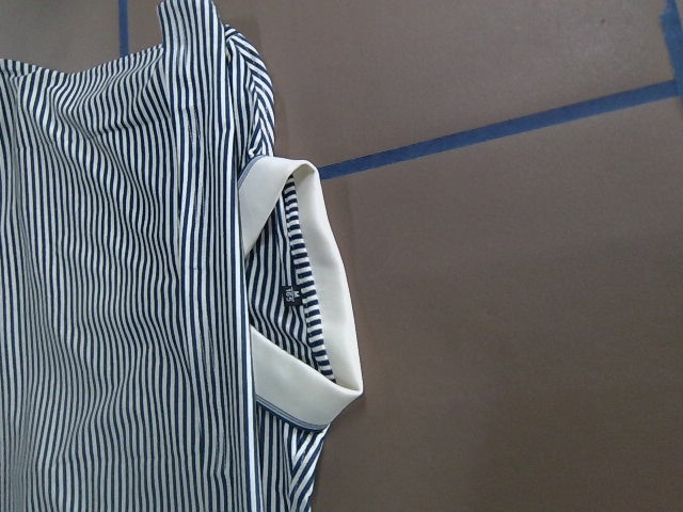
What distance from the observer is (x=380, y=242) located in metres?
0.325

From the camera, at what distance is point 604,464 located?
0.264 meters

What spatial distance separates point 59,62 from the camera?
1.508 ft

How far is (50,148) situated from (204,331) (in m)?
0.233

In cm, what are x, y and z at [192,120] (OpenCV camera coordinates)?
(-11.2, -10.0, 36.9)

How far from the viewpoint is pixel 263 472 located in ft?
1.080

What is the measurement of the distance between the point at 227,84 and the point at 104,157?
14.1 centimetres

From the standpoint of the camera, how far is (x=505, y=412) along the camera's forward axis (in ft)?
0.933

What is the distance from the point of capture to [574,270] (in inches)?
11.12

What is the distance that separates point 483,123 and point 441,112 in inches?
1.13

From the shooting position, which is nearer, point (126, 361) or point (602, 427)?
point (602, 427)

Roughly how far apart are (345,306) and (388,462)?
3.90 inches

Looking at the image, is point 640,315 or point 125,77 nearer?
point 640,315

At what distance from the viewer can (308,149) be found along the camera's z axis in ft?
1.157

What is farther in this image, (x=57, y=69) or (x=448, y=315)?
(x=57, y=69)

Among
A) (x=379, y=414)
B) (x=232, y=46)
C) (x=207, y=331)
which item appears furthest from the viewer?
(x=232, y=46)

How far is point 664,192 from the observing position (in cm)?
27.2

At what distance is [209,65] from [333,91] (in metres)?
0.094

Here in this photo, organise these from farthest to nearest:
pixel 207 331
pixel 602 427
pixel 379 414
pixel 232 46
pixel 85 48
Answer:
pixel 85 48, pixel 232 46, pixel 207 331, pixel 379 414, pixel 602 427

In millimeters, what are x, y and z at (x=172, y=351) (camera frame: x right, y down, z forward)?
(-124, 70, 358)

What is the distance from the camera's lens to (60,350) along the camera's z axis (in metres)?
0.400

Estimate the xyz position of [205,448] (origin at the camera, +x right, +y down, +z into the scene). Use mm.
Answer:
(-95, 134, 339)

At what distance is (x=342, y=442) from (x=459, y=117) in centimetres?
22.1
